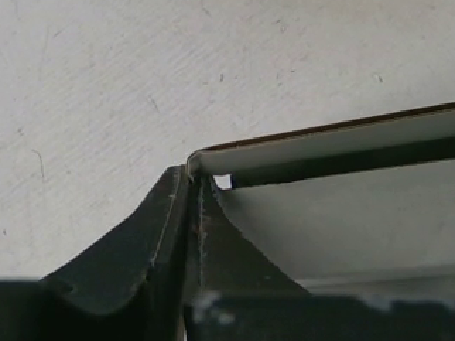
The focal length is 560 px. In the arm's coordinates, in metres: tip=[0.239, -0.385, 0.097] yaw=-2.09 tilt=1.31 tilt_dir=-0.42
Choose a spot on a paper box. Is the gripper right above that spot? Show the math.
Paper box: pixel (426, 200)
Spot straight below the gripper: (274, 244)
Offset right in the picture ≈ 0.059 m
Offset up in the picture ≈ -0.008 m, ignoring height (the point only appears above the landing spot because of the viewpoint)
Picture right, in the arm's axes = (cos(yaw), sin(yaw)) = (cos(-2.09), sin(-2.09)) = (-0.496, -0.868)
Picture up, in the arm's axes = (-sin(yaw), cos(yaw)) = (0.868, -0.496)
Move = offset right · picture right + offset up · picture up = 0.059 · (-0.496, -0.868) + (-0.008) · (0.868, -0.496) = (-0.036, -0.047) m
Goal = tip + move = (0.239, -0.385) + (-0.036, -0.047) = (0.203, -0.432) m
Distance to move = √((-0.036)² + (-0.047)²) = 0.059 m
Lined up (within 0.02 m)? 0.059 ≥ 0.02, so no
